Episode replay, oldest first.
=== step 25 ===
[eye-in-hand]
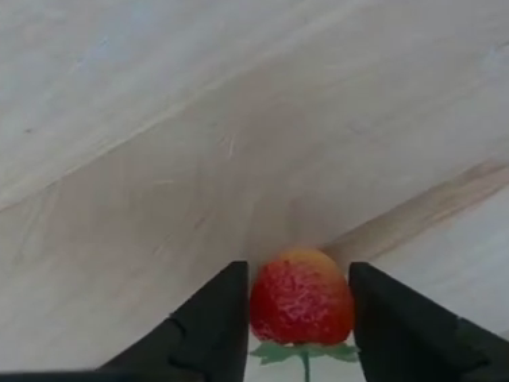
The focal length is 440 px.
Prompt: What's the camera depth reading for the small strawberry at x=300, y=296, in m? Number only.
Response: 0.10

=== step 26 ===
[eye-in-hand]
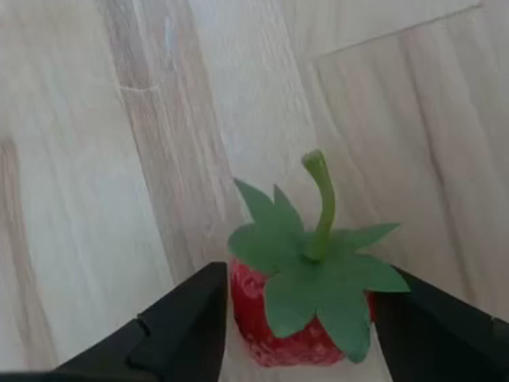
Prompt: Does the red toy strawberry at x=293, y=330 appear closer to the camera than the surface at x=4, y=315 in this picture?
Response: Yes

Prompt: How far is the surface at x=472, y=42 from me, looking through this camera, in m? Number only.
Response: 0.10

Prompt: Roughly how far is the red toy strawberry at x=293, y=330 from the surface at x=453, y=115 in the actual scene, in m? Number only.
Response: 0.06

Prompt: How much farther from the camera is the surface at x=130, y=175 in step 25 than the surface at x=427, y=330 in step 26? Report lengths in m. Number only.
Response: 0.03

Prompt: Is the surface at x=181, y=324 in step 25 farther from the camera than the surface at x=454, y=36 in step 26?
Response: No

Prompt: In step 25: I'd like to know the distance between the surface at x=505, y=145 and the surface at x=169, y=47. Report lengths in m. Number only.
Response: 0.08

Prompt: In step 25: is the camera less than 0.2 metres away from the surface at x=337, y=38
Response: Yes

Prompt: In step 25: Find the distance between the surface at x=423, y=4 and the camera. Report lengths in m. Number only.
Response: 0.10

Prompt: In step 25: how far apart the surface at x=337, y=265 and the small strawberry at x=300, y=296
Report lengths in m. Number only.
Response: 0.02

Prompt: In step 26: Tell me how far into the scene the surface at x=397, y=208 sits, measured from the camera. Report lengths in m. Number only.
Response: 0.10

